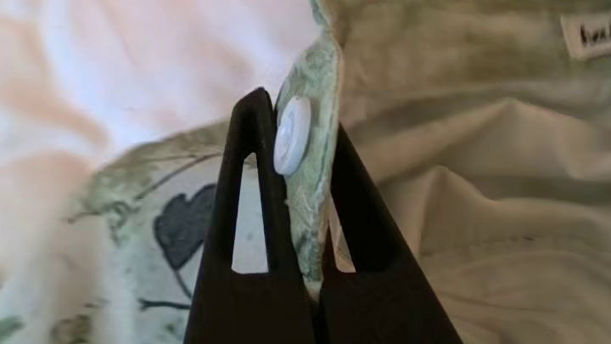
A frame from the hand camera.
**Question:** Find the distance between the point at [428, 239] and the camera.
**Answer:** 162 millimeters

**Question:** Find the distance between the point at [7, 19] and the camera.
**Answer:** 200 millimeters

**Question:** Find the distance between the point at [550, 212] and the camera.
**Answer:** 165 millimeters

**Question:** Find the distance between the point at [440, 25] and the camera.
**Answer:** 172 millimeters

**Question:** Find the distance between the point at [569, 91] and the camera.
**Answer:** 174 millimeters

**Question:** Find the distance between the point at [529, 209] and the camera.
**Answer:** 165 millimeters

